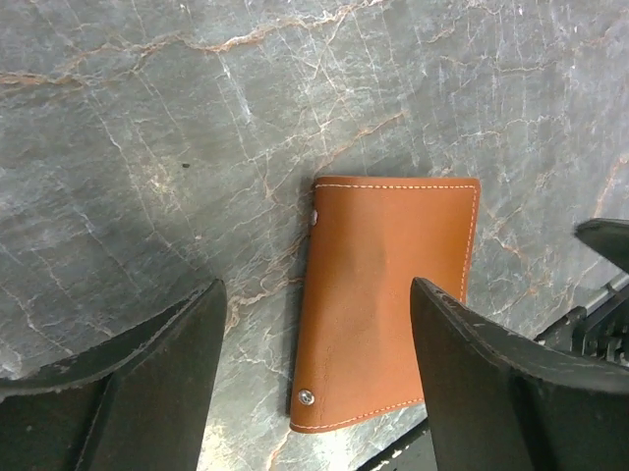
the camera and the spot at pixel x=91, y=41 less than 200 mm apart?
yes
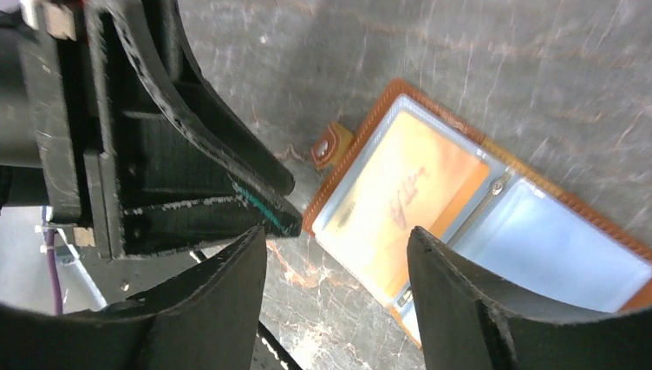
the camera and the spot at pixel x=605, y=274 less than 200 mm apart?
yes
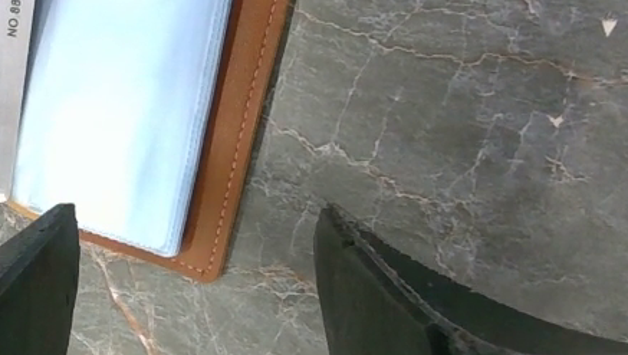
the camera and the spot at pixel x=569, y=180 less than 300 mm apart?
yes
